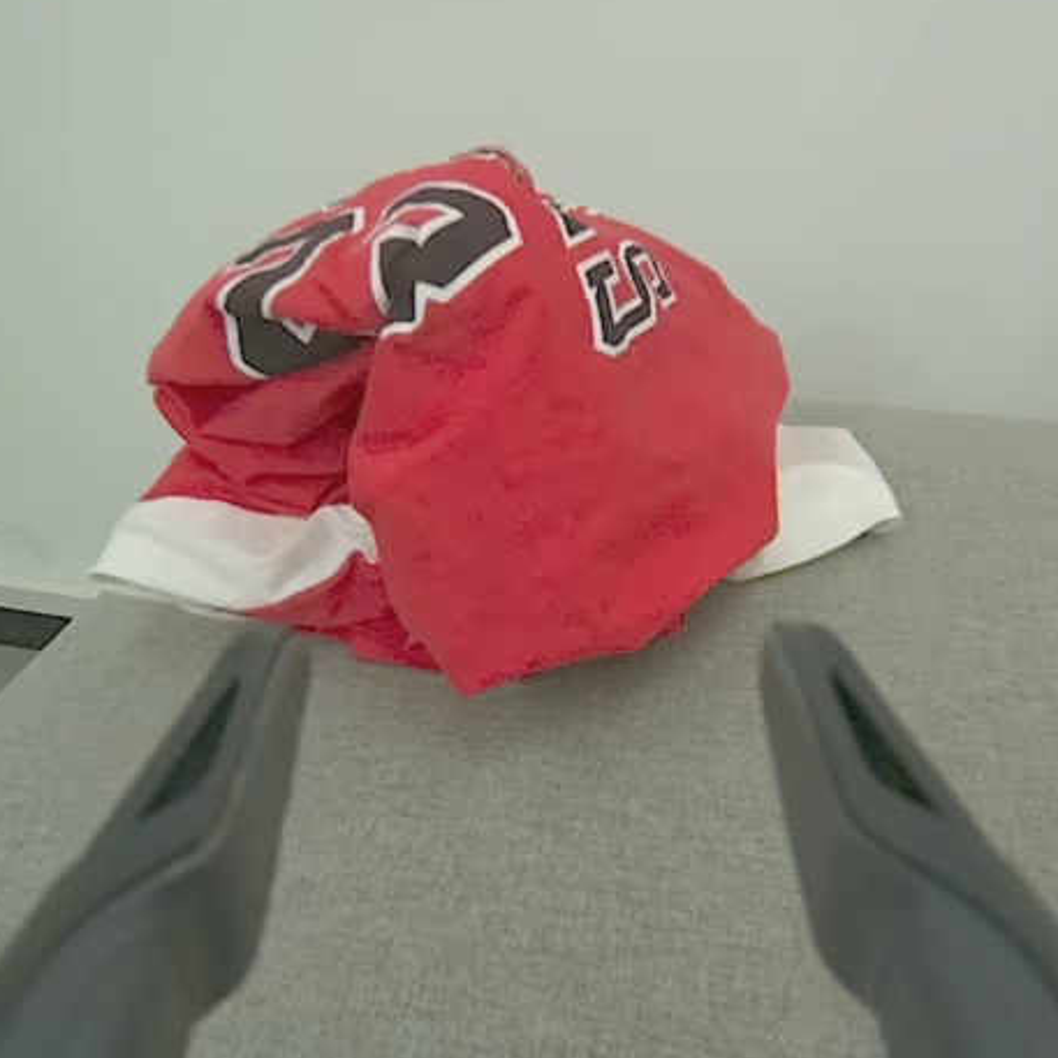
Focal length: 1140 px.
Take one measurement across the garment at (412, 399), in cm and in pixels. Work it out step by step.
Actual size: about 21.1 cm
Opposite edges: (173, 327), (855, 534)
Size in the image = sqrt((855 - 173)^2 + (534 - 327)^2) = 713 px
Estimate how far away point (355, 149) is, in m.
0.67
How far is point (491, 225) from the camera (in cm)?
25.6
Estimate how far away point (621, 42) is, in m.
0.61
